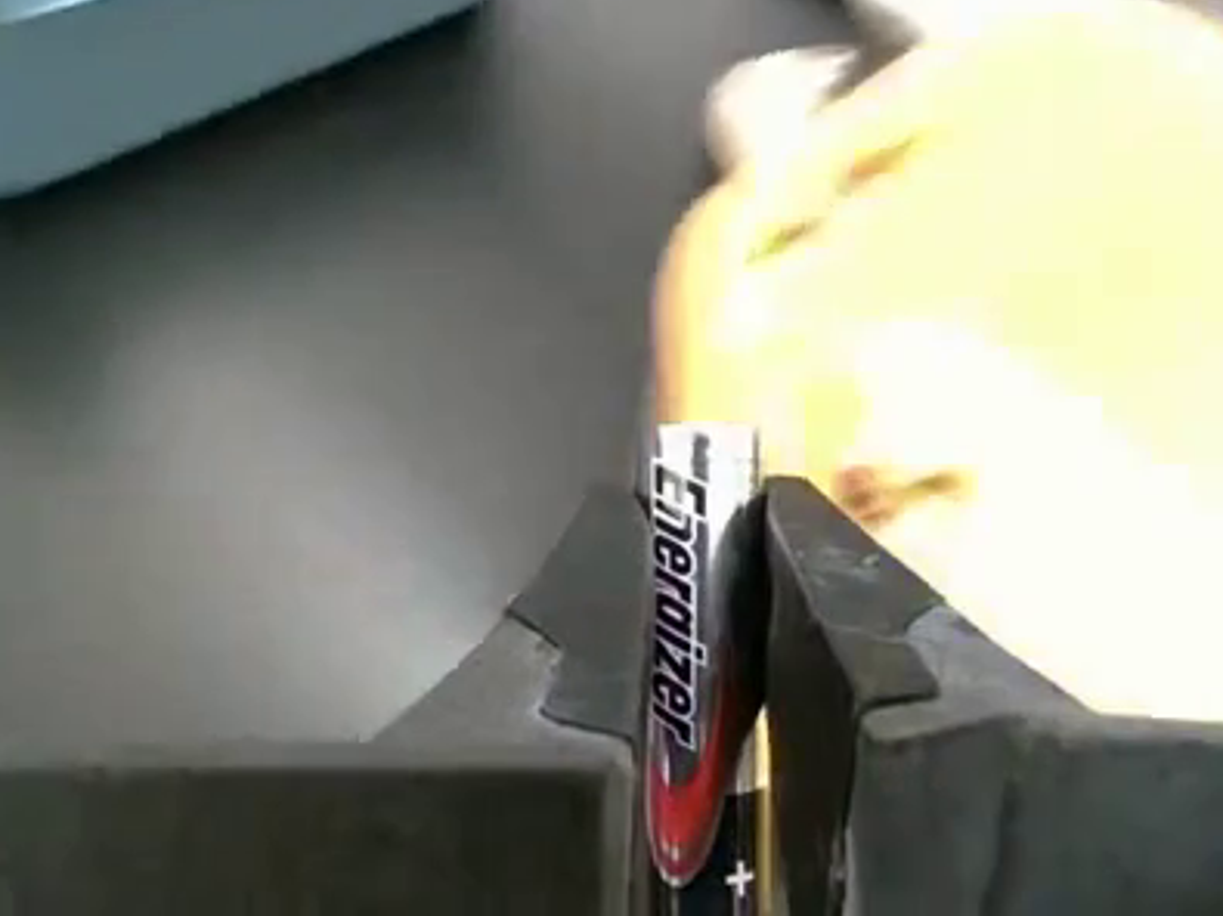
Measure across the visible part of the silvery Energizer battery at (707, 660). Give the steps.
True size: about 4.2 cm
Edges: (707, 425), (707, 855)
Size in pixels = 855 - 425 = 430 px
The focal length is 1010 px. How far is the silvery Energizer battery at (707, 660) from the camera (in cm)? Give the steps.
Distance = focal length * true size / size in pixels = 1010 * 4.2 / 430 = 9.9 cm
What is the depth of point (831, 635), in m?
0.070
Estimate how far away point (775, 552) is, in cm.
8.8
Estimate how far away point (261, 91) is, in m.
0.332
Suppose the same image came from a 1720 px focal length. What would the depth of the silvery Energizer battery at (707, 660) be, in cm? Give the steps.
Distance = focal length * true size / size in pixels = 1720 * 4.2 / 430 = 16.8 cm
